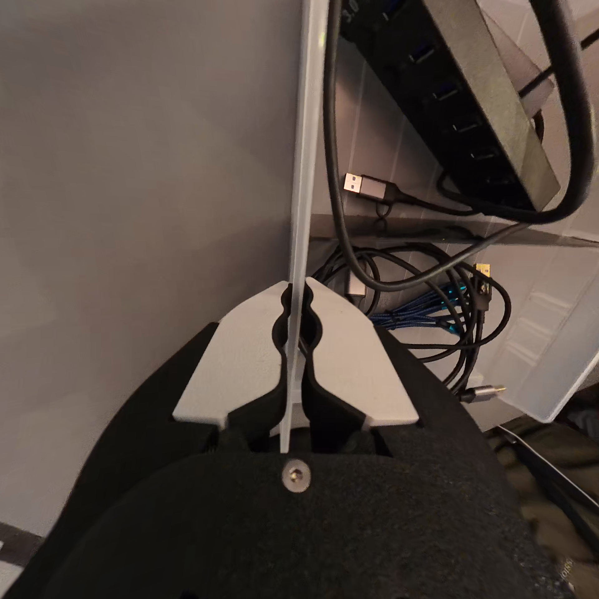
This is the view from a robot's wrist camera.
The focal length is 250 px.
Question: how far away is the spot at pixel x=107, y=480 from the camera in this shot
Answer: Its depth is about 5.1 centimeters.

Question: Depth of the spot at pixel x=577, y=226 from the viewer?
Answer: Maybe 22.0 centimeters.

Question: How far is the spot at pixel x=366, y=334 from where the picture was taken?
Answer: Looks like 9.1 centimeters.

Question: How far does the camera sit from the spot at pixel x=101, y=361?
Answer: Roughly 22.1 centimeters.

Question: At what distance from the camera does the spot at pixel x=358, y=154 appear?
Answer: Around 17.6 centimeters.

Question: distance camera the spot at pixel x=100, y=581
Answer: 3.7 centimeters or so.

